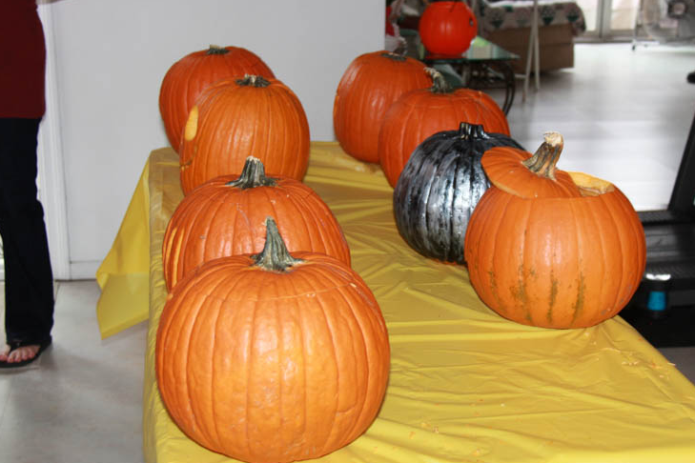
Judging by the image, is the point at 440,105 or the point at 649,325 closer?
the point at 440,105

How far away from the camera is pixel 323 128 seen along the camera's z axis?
126 inches

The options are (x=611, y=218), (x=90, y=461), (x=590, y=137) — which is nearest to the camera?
(x=611, y=218)

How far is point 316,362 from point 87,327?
2146mm

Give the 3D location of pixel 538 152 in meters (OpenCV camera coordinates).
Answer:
(0.32, -0.13, 1.36)

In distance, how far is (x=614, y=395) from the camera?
114cm

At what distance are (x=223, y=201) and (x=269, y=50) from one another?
186 centimetres

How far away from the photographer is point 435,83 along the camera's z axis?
199cm

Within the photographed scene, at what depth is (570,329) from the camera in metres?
1.36

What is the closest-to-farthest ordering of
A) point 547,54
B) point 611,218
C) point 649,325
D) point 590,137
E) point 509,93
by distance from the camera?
1. point 611,218
2. point 649,325
3. point 590,137
4. point 509,93
5. point 547,54

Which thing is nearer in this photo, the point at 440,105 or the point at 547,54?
the point at 440,105

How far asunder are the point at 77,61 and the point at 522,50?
523 centimetres

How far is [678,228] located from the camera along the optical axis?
121 inches

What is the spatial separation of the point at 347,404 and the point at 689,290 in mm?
2030

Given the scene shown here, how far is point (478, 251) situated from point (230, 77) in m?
1.04

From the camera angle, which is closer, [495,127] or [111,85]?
[495,127]

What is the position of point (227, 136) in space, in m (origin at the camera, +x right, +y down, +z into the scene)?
(-0.27, -0.21, 1.82)

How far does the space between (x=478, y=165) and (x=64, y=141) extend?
2.06 metres

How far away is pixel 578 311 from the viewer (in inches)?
51.8

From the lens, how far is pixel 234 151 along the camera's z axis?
6.02 feet

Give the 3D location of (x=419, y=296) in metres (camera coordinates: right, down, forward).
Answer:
(0.13, 0.12, 1.48)

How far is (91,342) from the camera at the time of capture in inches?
111

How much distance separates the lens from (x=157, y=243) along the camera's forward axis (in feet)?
5.84
